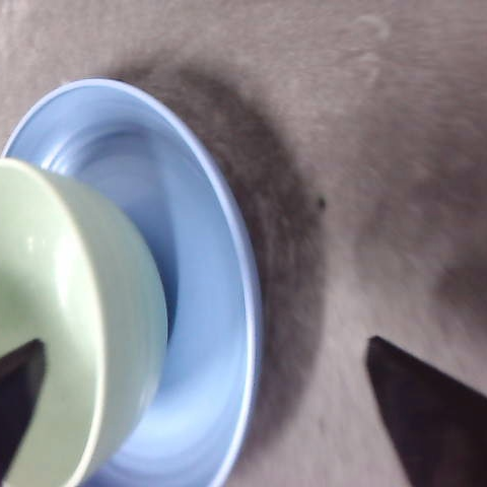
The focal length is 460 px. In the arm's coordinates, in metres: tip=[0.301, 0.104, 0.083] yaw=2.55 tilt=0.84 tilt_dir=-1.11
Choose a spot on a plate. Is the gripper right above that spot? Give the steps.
Plate: at (197, 264)
Where the gripper would land: (321, 325)
Offset right in the picture ~ -0.056 m
Offset up in the picture ~ 0.020 m
Picture right, in the arm's axes = (cos(yaw), sin(yaw)) = (cos(2.55), sin(2.55)) = (-0.830, 0.558)
Picture up, in the arm's axes = (-sin(yaw), cos(yaw)) = (-0.558, -0.830)
Move = offset right * picture right + offset up * picture up = -0.056 * (-0.830, 0.558) + 0.020 * (-0.558, -0.830) = (0.035, -0.048) m
New position = tip + move = (0.301, 0.104) + (0.035, -0.048) = (0.336, 0.056) m
Distance to move = sqrt(0.035**2 + (-0.048)**2) = 0.059 m
Lined up (within 0.02 m)? 0.059 >= 0.02, so no
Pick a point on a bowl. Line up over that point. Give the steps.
Bowl: at (25, 294)
Where the gripper would land: (321, 325)
Offset right in the picture ~ -0.162 m
Offset up in the picture ~ -0.001 m
Picture right, in the arm's axes = (cos(yaw), sin(yaw)) = (cos(2.55), sin(2.55)) = (-0.830, 0.558)
Picture up, in the arm's axes = (-sin(yaw), cos(yaw)) = (-0.558, -0.830)
Move = offset right * picture right + offset up * picture up = -0.162 * (-0.830, 0.558) + (-0.001) * (-0.558, -0.830) = (0.135, -0.090) m
New position = tip + move = (0.301, 0.104) + (0.135, -0.090) = (0.436, 0.014) m
Distance to move = sqrt(0.135**2 + (-0.090)**2) = 0.162 m
Lined up before the move (within 0.02 m)? 0.162 >= 0.02, so no
